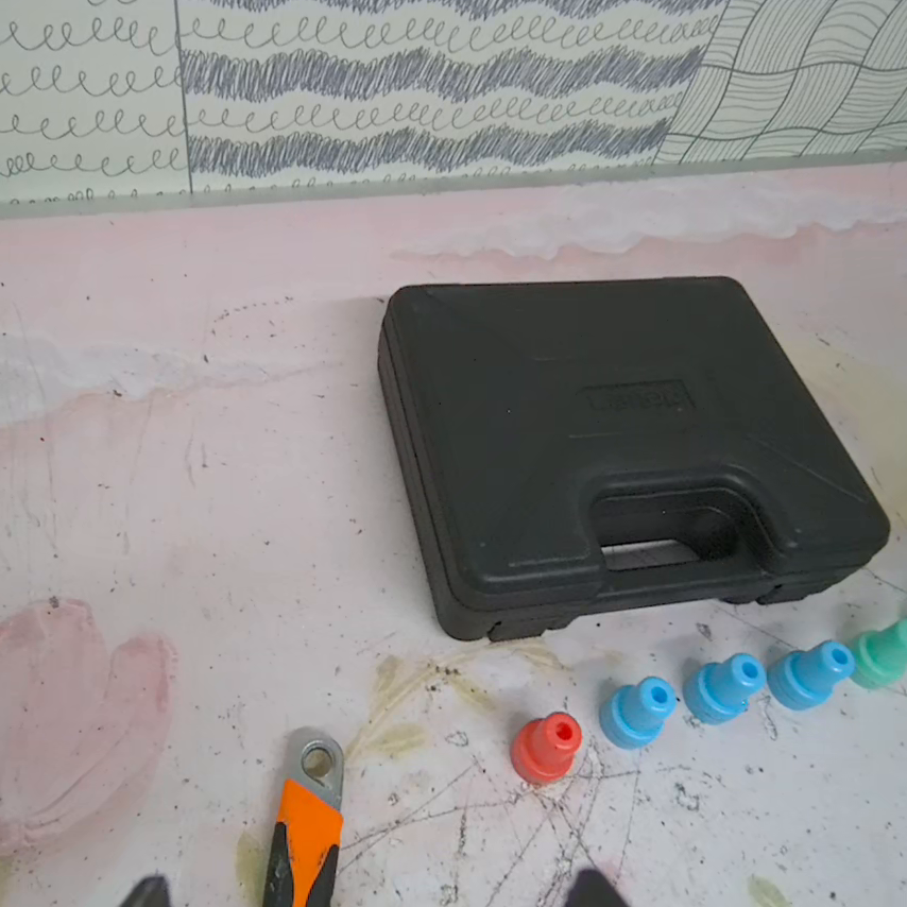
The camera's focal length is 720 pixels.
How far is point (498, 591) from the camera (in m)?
0.32
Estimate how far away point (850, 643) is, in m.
0.39
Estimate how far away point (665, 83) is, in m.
0.59
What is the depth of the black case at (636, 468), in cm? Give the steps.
Physical size ≈ 18.4 cm
Endpoints: (611, 281), (655, 605)
Size in the image = √((655 − 611)² + (605 − 281)²) = 327 px
Distance from the camera = focal length × physical size ÷ size in the image = 720 × 18.4 ÷ 327 = 40.5 cm
